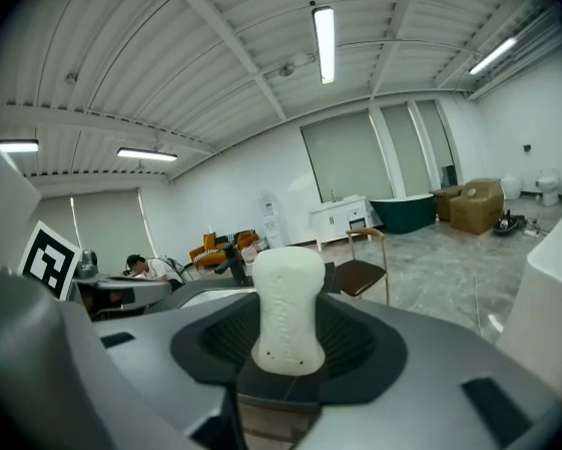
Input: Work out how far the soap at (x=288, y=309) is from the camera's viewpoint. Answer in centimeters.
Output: 8.7
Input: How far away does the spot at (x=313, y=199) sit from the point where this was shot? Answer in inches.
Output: 114.2
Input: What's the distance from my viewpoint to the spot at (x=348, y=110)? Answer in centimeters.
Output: 236.6
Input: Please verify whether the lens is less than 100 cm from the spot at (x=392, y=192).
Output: no
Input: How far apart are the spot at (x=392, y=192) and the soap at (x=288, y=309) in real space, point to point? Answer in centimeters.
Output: 335.8
